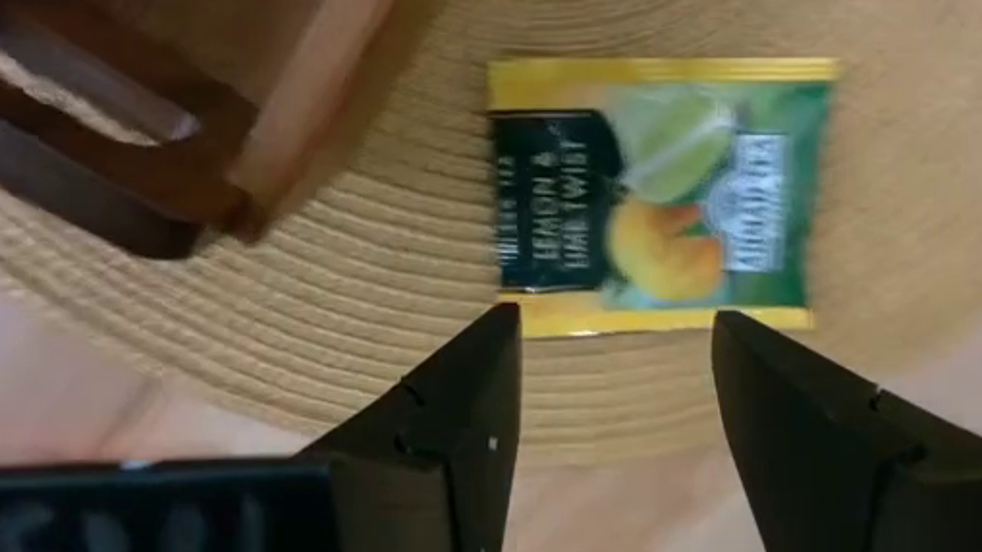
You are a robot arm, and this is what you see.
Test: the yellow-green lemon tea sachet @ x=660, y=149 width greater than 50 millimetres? Yes.
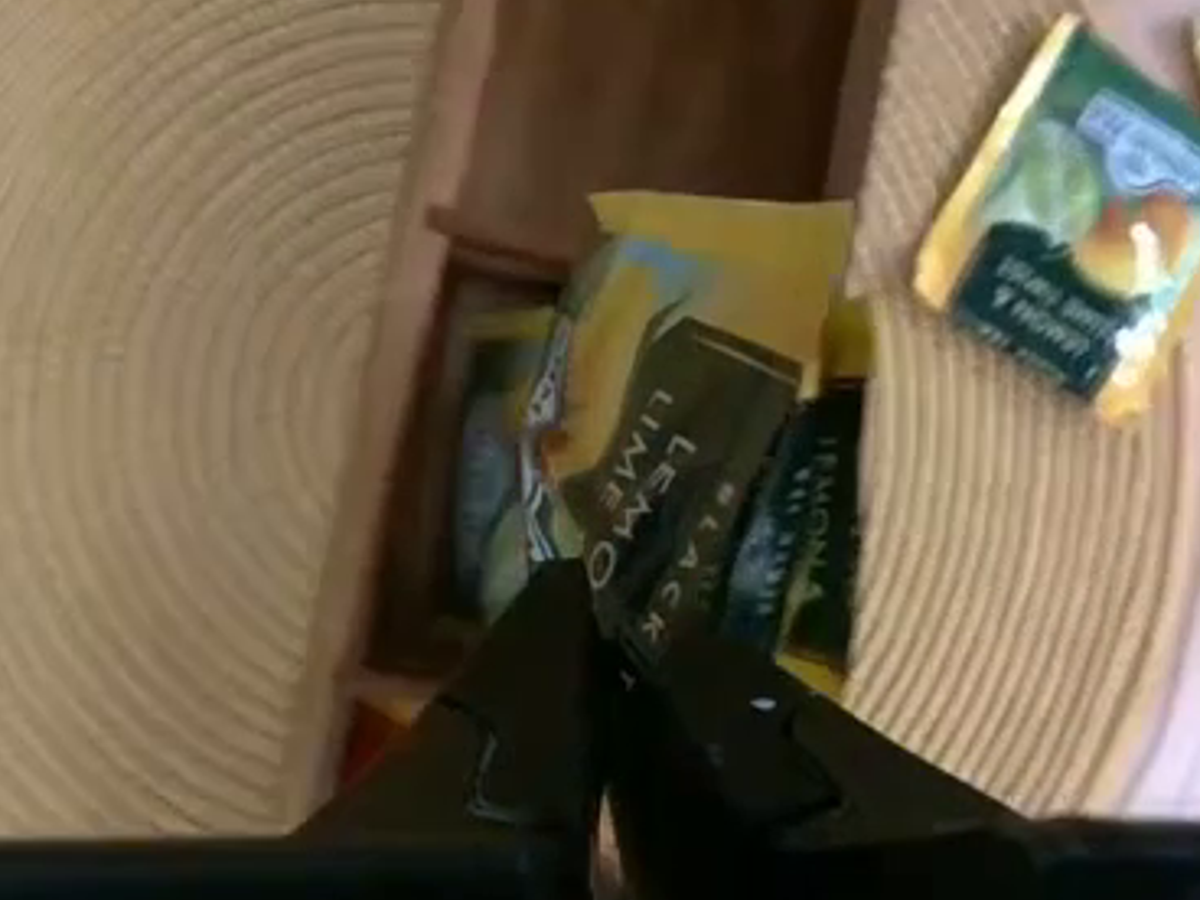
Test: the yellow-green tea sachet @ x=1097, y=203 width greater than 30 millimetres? Yes.
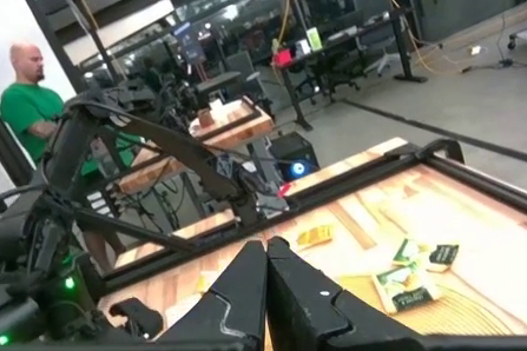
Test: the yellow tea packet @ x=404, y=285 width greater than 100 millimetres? No.
